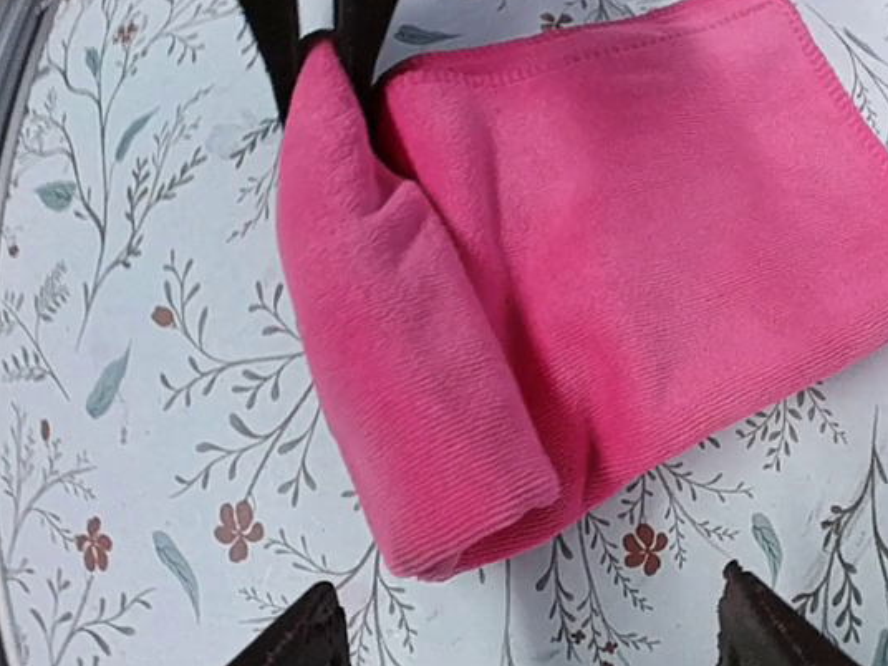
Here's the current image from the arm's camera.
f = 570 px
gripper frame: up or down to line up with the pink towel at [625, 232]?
up
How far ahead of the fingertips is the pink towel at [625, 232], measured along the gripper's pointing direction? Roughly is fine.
~8 cm
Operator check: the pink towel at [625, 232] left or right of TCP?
right
